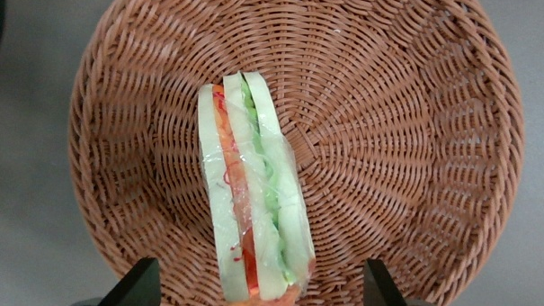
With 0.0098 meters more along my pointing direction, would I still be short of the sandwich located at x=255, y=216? Yep
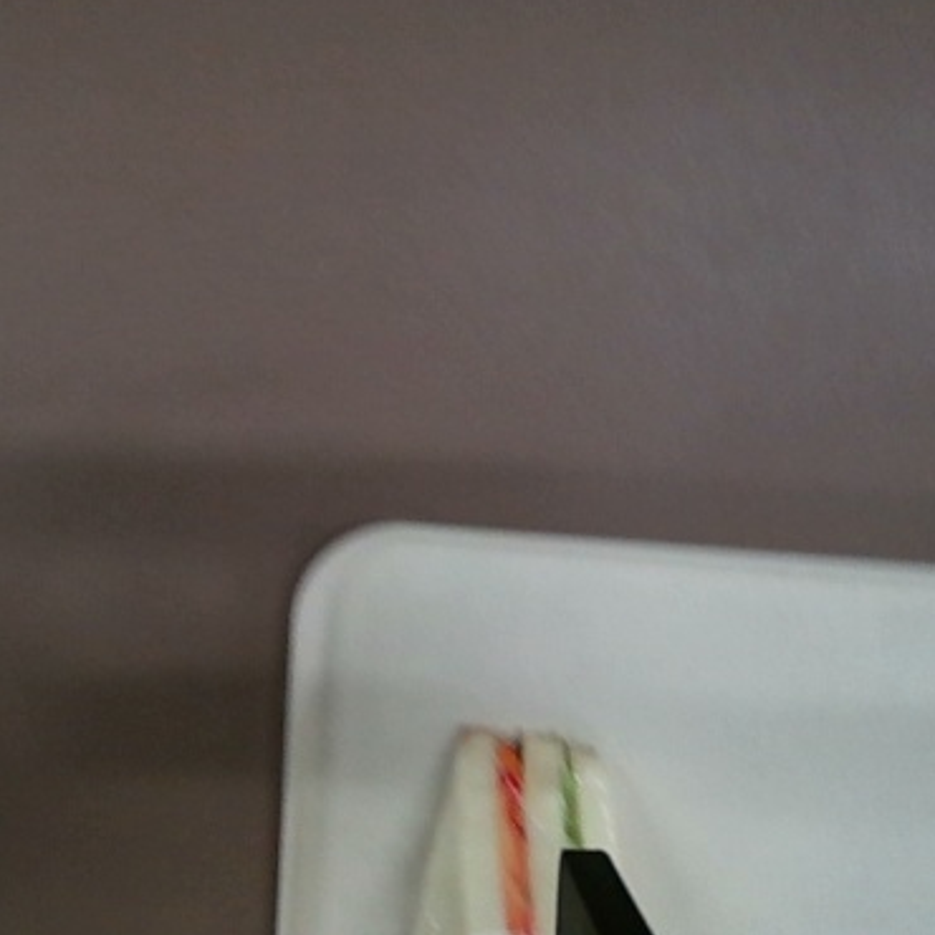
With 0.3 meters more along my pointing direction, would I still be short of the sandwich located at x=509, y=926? Nope
